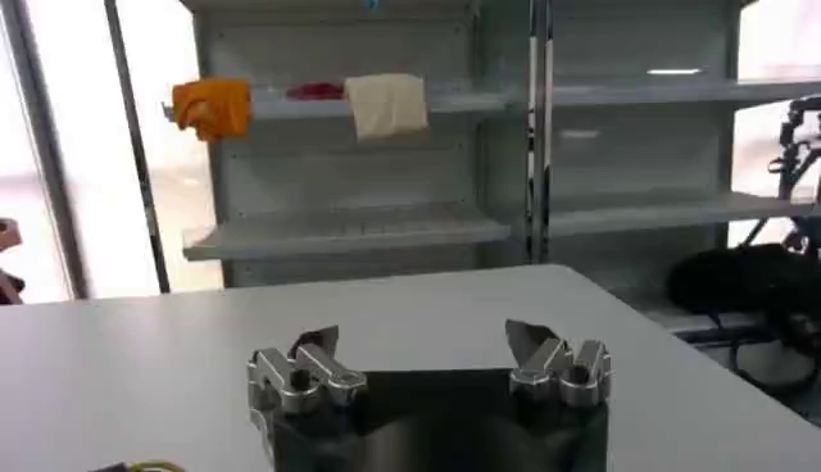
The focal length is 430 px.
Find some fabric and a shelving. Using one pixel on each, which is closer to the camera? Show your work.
Fabric: pixel (212, 100), depth ≈ 105.6 cm
Shelving: pixel (270, 235), depth ≈ 122.1 cm
Comparison: 105.6 < 122.1
Closer to the camera: fabric
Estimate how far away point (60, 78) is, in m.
1.57
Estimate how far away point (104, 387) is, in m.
0.38
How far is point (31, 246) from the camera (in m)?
1.71
